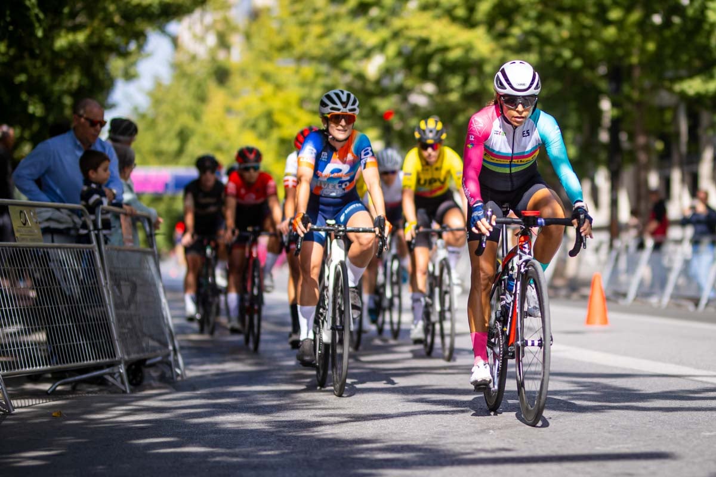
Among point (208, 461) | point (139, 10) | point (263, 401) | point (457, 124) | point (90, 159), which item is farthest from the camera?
point (457, 124)

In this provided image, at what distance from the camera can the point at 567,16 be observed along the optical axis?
5100 cm

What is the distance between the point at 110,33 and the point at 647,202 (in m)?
17.9

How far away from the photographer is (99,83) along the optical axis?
152 feet

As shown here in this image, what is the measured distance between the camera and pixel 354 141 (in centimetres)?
1853

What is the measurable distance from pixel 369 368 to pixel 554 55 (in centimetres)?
3269

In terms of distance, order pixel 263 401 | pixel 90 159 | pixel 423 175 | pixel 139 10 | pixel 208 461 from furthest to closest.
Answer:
1. pixel 139 10
2. pixel 423 175
3. pixel 90 159
4. pixel 263 401
5. pixel 208 461

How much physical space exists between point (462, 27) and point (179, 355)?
3620 cm

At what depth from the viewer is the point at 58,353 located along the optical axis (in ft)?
57.2

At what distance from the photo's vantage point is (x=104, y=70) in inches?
1791

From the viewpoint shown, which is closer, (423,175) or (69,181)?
(69,181)

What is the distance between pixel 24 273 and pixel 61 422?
85.0 inches

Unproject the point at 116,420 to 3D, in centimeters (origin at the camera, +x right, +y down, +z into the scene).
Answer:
(-157, 118, 1538)

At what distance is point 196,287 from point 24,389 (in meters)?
12.3

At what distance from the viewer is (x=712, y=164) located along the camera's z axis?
67000 mm

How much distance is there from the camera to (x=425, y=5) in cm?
5719

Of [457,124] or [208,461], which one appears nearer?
[208,461]

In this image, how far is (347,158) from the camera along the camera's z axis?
730 inches

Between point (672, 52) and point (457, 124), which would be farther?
point (457, 124)

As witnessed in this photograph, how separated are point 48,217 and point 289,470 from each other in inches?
316

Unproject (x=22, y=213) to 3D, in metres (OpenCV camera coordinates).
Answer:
(-2.49, -0.19, 17.53)

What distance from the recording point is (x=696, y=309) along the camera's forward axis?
38.3m

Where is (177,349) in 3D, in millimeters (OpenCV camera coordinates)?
(-1573, 964, 20625)
